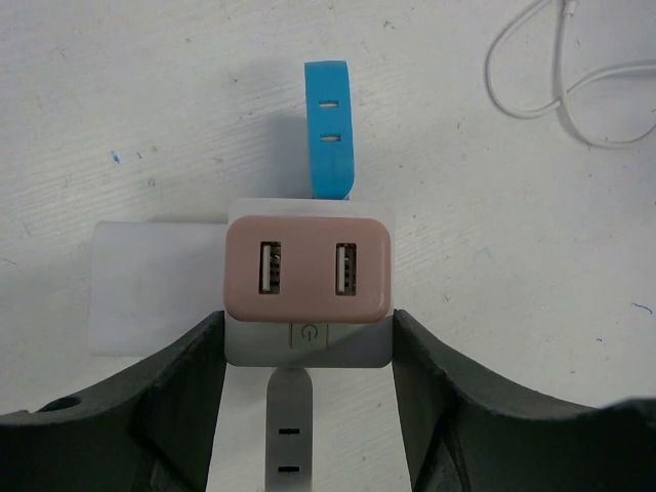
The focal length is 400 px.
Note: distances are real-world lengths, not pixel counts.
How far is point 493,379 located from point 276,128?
16.8cm

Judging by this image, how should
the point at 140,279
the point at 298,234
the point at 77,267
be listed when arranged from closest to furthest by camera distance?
1. the point at 298,234
2. the point at 140,279
3. the point at 77,267

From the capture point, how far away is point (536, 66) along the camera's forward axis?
24.6 centimetres

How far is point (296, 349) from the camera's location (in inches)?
5.13

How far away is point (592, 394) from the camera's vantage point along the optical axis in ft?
0.974

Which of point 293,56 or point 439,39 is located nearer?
point 293,56

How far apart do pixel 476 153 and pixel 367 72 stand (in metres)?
0.082

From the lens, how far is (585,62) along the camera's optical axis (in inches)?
10.07

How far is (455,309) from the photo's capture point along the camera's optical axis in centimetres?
25.4

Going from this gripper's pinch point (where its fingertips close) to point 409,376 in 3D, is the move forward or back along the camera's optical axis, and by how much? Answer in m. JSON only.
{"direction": "back", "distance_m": 0.036}

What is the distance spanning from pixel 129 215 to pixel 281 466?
0.446ft

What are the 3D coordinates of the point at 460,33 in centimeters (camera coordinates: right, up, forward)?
(7.3, 12.6, 23.0)

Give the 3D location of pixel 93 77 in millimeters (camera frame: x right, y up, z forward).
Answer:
(-112, 80, 184)

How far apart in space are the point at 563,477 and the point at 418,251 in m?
0.198

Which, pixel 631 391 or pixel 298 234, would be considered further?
pixel 631 391

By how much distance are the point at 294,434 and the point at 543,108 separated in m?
0.240

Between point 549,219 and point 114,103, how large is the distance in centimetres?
26.4

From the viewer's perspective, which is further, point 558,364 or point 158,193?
point 558,364

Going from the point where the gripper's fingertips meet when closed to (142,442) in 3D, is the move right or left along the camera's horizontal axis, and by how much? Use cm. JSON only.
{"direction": "left", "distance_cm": 2.9}

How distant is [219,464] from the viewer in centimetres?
22.5

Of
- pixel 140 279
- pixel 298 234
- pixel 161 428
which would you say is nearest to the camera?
pixel 161 428

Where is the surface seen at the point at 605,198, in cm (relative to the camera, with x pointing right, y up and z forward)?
(18.8, 3.6, 27.5)

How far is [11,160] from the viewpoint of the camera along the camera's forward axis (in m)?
0.179

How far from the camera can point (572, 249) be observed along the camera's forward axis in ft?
0.896

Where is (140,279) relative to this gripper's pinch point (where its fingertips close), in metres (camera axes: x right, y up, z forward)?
(-0.073, 0.012, 0.019)

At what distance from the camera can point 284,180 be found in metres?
0.214

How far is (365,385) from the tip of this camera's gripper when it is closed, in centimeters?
11.5
